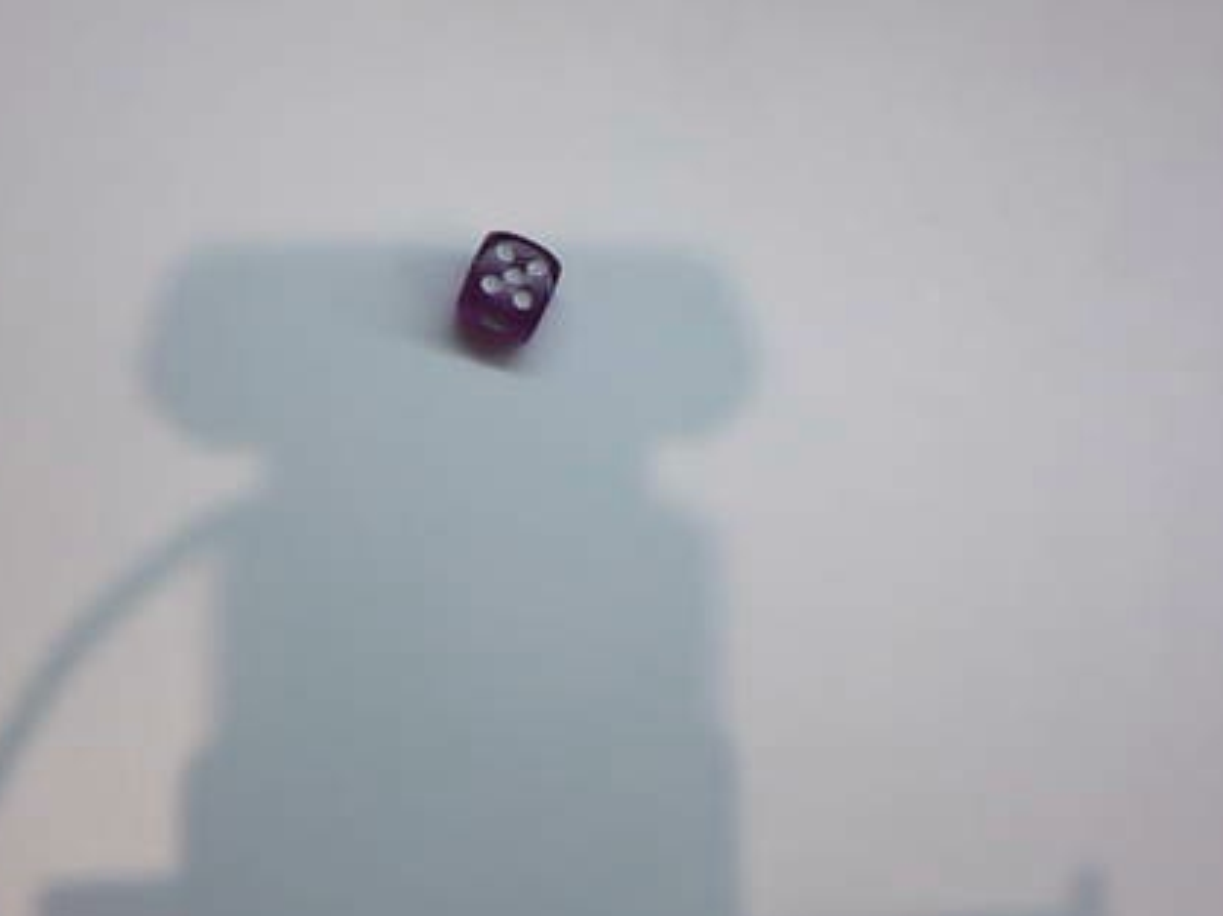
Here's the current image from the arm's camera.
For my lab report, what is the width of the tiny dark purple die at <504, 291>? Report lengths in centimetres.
~1.2 cm
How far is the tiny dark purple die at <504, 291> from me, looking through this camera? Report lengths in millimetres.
~189 mm
